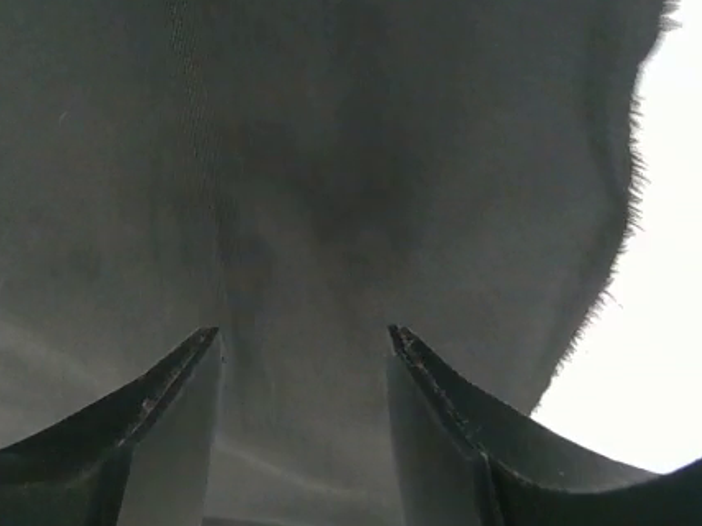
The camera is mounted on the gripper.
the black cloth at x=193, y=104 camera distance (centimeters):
14.8
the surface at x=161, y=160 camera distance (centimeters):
15.8
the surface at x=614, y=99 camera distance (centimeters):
15.1
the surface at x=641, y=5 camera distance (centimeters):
13.6
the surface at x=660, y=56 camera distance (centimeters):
14.4
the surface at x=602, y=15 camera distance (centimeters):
13.7
